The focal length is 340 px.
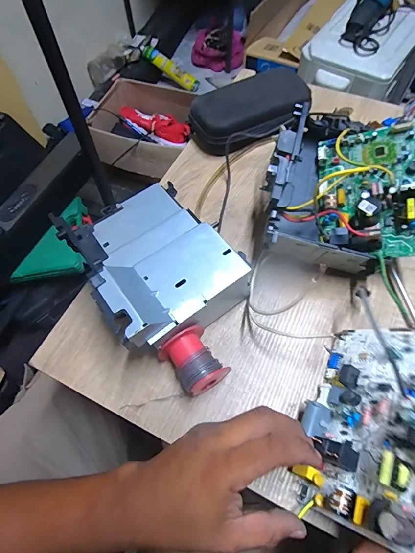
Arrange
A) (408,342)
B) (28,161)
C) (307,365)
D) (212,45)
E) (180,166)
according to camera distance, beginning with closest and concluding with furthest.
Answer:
(408,342)
(307,365)
(180,166)
(28,161)
(212,45)

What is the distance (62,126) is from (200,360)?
1.337 metres

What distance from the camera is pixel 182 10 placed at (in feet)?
6.177

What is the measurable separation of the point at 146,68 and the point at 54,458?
173.6cm

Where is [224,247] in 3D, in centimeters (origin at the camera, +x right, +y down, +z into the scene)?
(1.8, -3.1, 35.8)

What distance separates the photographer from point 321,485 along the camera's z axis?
0.291m

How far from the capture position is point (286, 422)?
11.04 inches

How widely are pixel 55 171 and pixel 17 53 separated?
0.554 metres

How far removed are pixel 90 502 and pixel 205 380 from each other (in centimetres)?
13.6

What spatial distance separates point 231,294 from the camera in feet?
1.188

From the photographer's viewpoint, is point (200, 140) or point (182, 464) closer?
point (182, 464)

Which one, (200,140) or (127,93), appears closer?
(200,140)

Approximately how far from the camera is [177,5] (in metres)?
1.871

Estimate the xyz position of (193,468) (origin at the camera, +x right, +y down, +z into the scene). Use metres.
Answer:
(-0.011, 0.144, 0.254)

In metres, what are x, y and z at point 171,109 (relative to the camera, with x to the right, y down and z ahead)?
(-0.148, -0.687, 1.394)

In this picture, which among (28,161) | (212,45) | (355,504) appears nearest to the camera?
(355,504)

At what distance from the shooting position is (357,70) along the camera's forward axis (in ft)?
3.025

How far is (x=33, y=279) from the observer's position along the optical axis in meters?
0.949

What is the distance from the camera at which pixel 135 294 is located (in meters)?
0.326

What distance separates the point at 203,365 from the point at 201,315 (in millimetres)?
52

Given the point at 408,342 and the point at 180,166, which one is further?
the point at 180,166

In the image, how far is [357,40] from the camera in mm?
909

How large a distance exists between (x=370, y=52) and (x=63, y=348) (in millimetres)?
1060
